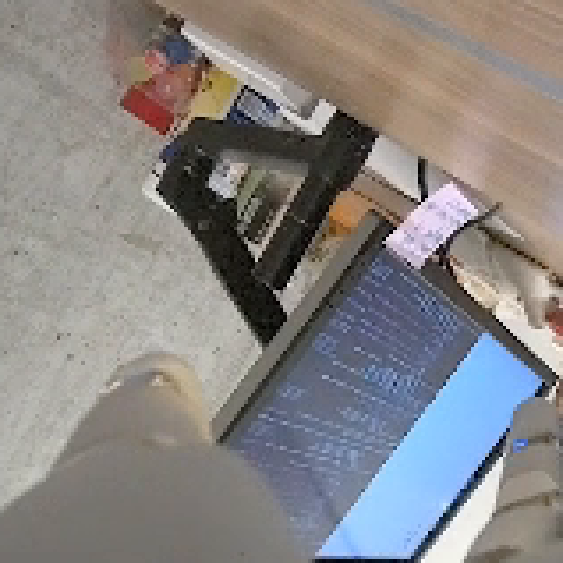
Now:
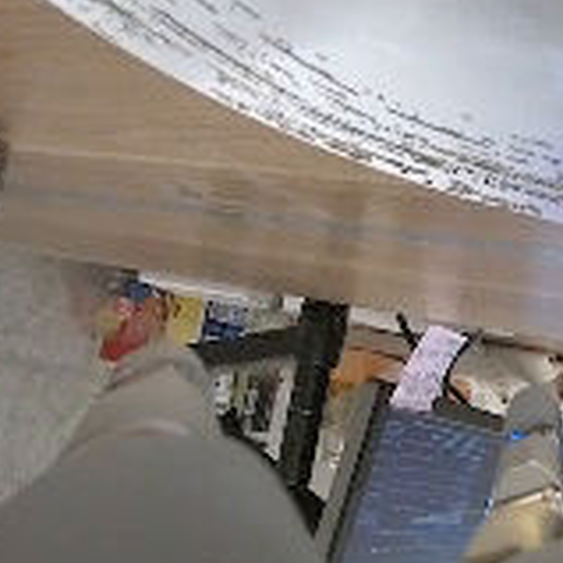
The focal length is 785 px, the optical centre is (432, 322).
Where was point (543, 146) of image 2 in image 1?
out of view
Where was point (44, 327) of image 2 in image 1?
[74, 52]
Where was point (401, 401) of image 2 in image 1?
[396, 246]
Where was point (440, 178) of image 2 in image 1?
out of view
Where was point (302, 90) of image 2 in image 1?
out of view
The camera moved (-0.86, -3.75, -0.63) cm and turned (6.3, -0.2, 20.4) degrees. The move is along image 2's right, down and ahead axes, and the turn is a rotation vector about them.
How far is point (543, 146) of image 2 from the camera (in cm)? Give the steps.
Match in image 1: out of view, so can't triangulate
Depth: about 21.5 cm
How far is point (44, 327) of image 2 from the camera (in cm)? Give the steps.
Match in image 1: (74, 52)
Lens distortion: small, but non-square pixels can throw off triangulation
Depth: about 111.0 cm
